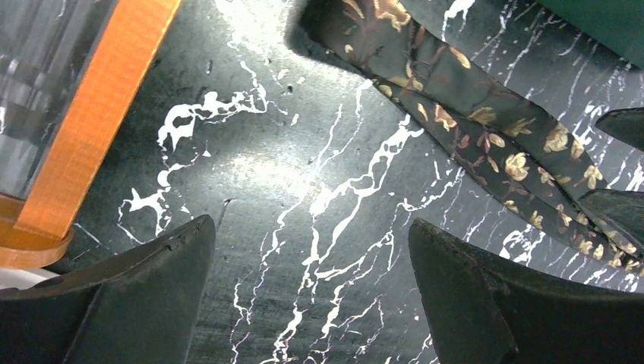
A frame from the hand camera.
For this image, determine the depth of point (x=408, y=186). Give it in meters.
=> 0.254 m
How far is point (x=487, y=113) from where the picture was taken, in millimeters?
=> 229 mm
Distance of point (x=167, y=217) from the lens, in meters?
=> 0.201 m
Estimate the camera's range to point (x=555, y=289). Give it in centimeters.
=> 6.7 cm
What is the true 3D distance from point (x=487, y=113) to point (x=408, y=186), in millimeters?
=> 76 mm
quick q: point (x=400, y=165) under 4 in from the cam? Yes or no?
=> no
